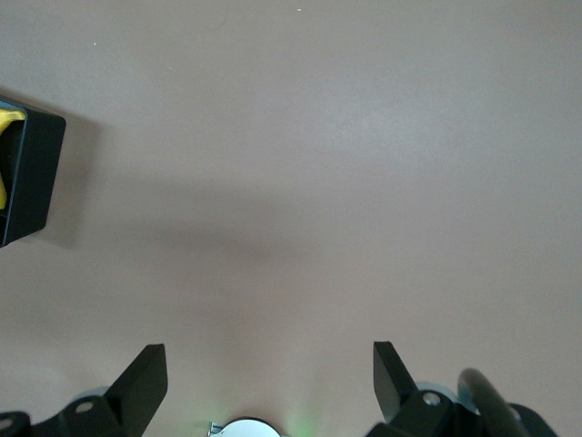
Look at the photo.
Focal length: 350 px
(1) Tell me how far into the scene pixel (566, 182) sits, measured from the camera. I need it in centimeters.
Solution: 60.2 centimeters
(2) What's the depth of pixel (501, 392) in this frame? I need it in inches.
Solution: 26.9 inches
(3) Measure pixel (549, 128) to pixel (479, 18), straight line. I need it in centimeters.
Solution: 21.7 centimeters
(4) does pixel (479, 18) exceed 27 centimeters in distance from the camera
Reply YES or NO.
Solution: YES
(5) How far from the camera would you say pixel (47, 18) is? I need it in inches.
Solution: 23.9 inches
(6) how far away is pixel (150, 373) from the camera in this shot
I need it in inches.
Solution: 5.2 inches
